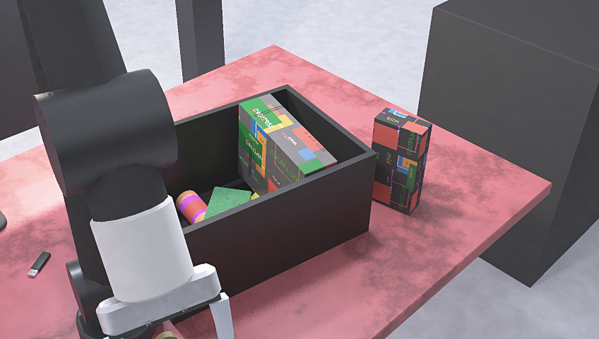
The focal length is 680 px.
camera depth of pixel column 126, row 276 - 23 inches
Distance (the box at column 400, row 159, pixel column 126, row 276) - 27 inches
depth at the box at column 400, row 159 - 46 inches
